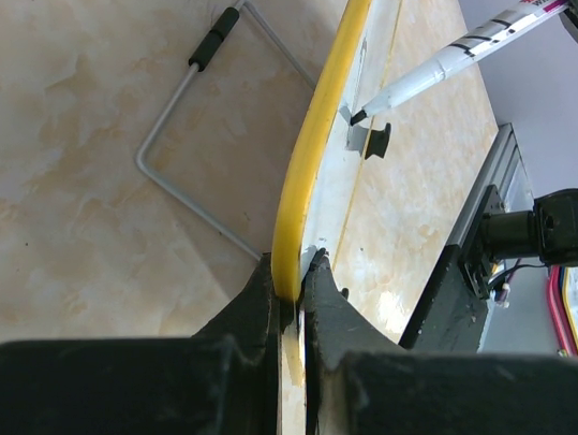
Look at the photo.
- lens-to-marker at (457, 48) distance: 14 centimetres.
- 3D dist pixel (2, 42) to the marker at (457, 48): 18 centimetres.
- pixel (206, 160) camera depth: 25 centimetres.
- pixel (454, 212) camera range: 53 centimetres.
